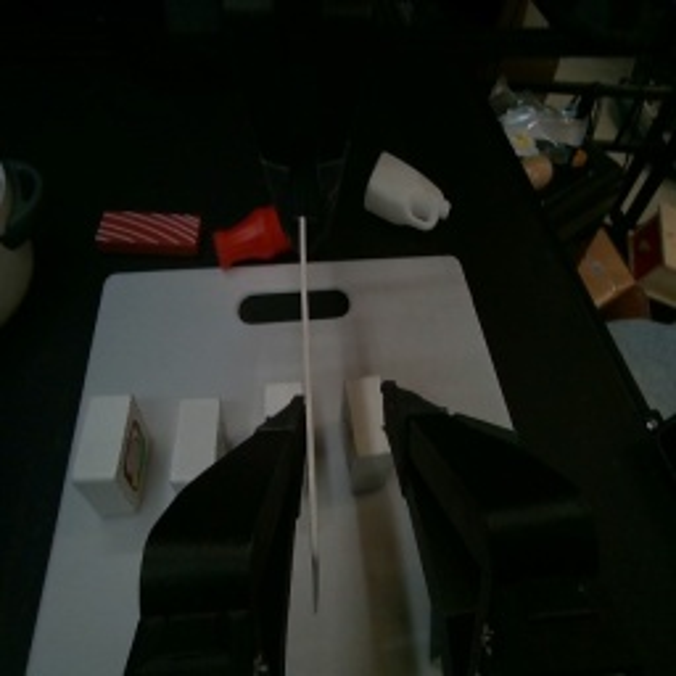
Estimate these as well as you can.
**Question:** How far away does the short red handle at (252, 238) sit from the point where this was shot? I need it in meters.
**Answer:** ~0.331 meters

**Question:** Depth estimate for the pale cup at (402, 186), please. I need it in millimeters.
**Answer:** ~369 millimeters

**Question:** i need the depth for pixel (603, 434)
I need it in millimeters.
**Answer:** ~296 millimeters

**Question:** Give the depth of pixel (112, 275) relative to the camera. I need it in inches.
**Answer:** ~13.0 inches

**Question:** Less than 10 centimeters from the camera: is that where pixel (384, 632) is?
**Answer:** no

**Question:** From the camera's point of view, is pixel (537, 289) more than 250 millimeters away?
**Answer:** yes

